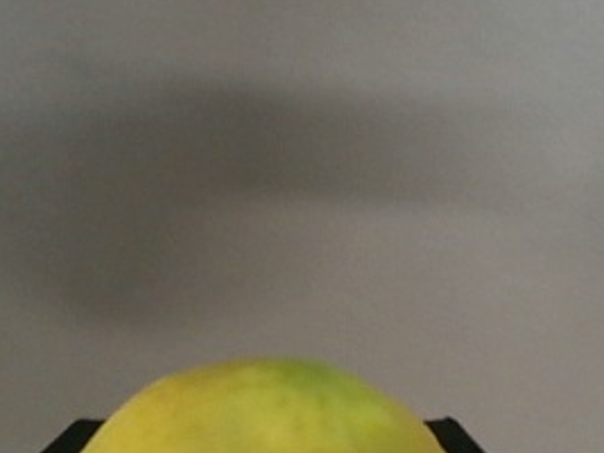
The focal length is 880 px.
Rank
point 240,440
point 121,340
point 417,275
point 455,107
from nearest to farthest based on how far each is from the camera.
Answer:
point 240,440 < point 455,107 < point 417,275 < point 121,340

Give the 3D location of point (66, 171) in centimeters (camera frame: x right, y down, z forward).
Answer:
(-7.4, -1.8, 27.9)

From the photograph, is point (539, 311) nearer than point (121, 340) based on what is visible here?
Yes

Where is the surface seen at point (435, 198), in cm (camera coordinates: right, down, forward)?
(4.1, -0.9, 27.0)

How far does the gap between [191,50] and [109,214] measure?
6.2cm

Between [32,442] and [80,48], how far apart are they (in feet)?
0.487

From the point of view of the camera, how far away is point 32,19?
25.9cm

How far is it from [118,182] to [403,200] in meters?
0.090

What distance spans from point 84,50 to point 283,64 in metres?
0.061

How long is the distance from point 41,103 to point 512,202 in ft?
0.486

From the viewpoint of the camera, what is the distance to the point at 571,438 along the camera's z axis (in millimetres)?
301

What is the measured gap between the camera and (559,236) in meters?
0.271

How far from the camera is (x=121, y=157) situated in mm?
275

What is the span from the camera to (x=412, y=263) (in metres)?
0.280

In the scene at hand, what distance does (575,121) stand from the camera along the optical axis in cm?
25.5

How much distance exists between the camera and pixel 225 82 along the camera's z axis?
0.261 m

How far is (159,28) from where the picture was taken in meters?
0.256

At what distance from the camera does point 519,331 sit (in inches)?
11.27

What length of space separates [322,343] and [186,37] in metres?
0.110

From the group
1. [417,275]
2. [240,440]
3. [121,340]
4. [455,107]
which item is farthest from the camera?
[121,340]

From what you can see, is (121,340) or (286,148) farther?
(121,340)

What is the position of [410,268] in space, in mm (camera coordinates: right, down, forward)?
(34, 13, 281)

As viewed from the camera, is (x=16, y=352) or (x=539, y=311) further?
(x=16, y=352)
